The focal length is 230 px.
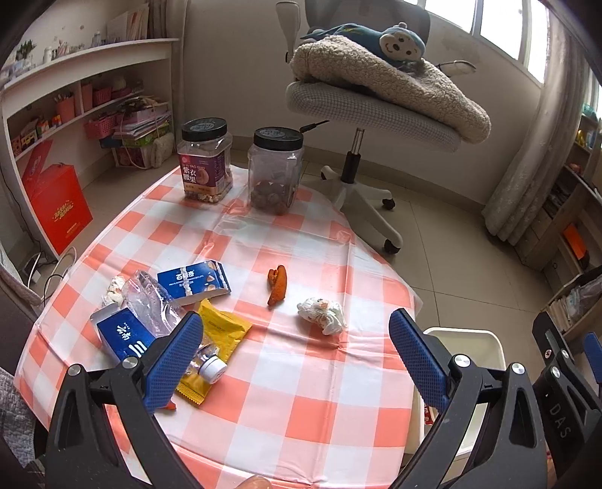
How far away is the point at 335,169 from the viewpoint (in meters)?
1.264

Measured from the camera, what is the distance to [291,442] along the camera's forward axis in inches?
7.70

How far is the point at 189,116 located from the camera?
115.6 cm

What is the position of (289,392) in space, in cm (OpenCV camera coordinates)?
(-0.8, 17.4, 24.2)

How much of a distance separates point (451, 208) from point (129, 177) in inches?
75.28

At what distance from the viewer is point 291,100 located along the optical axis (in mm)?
445

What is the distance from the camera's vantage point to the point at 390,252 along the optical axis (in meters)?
0.818

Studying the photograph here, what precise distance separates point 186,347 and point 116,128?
1.397 meters

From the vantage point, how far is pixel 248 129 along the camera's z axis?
1203 mm

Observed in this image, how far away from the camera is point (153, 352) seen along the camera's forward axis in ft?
0.236

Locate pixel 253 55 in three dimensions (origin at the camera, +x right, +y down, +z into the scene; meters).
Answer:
(-0.224, -1.013, 0.884)

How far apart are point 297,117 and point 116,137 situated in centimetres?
103.1

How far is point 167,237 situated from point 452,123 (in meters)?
0.700

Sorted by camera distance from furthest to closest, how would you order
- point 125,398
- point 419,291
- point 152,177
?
point 152,177 → point 419,291 → point 125,398

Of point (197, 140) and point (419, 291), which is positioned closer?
point (197, 140)

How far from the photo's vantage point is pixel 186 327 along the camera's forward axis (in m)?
0.092

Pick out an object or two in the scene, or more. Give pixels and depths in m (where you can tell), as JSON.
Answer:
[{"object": "crumpled white tissue", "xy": [323, 315], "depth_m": 0.288}, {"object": "checked tablecloth", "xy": [286, 399], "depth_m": 0.236}, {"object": "yellow wrapper", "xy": [225, 327], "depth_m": 0.280}, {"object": "orange peel", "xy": [277, 284], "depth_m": 0.332}, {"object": "crushed clear bottle", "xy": [158, 312]}]

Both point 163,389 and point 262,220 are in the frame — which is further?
point 262,220
